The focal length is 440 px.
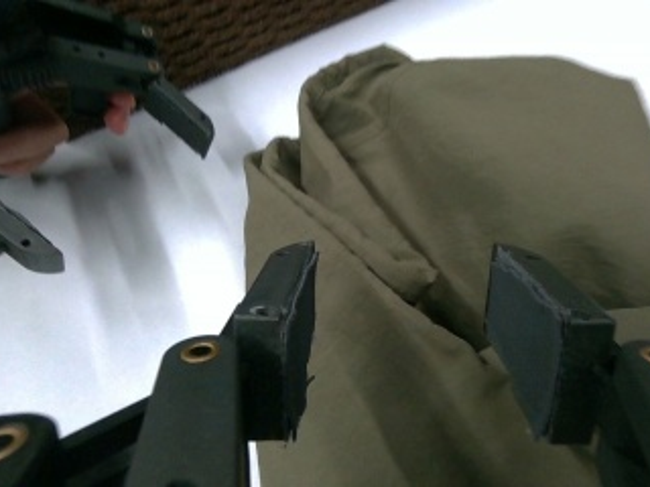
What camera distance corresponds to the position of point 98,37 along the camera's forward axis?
0.752 ft

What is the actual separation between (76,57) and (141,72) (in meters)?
0.027

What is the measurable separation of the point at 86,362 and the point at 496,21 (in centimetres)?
34.3

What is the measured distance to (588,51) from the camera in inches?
10.93

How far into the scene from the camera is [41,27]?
21.5 centimetres

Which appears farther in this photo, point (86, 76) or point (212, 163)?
point (212, 163)

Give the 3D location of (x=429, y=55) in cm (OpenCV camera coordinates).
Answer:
(7.5, -13.4, 30.8)

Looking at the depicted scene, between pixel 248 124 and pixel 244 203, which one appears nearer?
pixel 244 203

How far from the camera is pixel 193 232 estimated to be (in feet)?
0.841

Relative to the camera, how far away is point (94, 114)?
246mm

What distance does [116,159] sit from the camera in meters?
0.310

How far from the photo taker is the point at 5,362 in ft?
0.758

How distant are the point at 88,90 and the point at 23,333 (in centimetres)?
13.0

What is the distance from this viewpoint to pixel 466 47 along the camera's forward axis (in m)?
0.306

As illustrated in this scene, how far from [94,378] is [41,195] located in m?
0.152

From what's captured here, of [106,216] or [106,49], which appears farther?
[106,216]

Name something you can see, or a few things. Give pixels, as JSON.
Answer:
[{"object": "cloth", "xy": [518, 153]}]

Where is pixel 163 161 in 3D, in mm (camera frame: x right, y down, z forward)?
(-105, -54, 299)
